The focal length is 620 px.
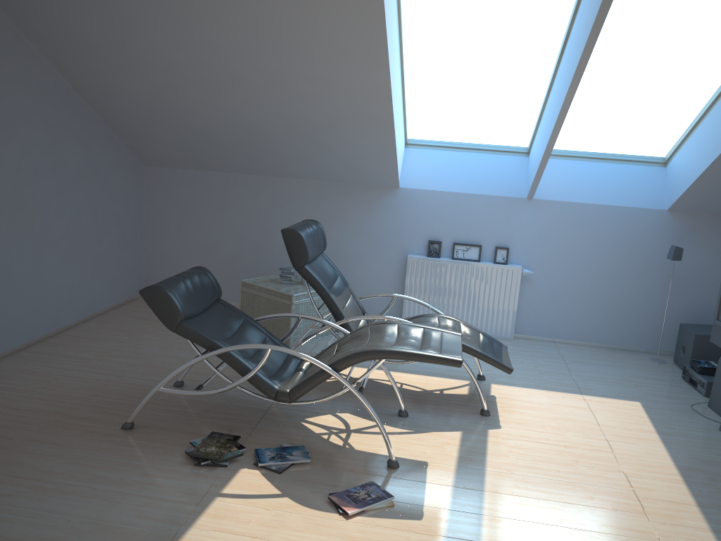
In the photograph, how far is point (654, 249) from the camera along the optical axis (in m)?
6.38

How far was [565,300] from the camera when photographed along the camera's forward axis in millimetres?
6604

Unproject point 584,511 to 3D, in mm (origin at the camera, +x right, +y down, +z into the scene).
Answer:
(1242, 1332, 3458)

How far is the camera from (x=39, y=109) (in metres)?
5.18

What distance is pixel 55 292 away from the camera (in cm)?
566

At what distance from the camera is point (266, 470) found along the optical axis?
3.63m

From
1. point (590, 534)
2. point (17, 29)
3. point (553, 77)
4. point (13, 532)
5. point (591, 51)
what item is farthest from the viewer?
point (553, 77)

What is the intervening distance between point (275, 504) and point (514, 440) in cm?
179

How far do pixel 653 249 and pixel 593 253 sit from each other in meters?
0.59

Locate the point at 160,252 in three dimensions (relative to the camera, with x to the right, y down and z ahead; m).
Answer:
(-2.30, -0.21, 7.19)

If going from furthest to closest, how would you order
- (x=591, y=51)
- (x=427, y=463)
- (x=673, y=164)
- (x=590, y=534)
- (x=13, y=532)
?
(x=673, y=164), (x=591, y=51), (x=427, y=463), (x=590, y=534), (x=13, y=532)

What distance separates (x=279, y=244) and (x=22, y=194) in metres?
2.66

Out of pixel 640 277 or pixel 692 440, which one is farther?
pixel 640 277

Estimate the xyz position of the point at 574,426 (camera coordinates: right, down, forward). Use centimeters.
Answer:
(156, 114, 457)

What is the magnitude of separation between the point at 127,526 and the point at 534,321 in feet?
15.7

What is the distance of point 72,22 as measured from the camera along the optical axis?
15.3 feet

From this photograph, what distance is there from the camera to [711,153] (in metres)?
5.35

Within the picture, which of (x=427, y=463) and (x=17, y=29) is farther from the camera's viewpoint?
(x=17, y=29)

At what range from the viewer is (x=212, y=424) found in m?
4.16

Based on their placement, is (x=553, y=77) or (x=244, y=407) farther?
(x=553, y=77)

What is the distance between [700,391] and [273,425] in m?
3.77

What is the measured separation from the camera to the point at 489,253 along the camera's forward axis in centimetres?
663

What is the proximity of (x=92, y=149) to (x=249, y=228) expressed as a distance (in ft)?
5.89
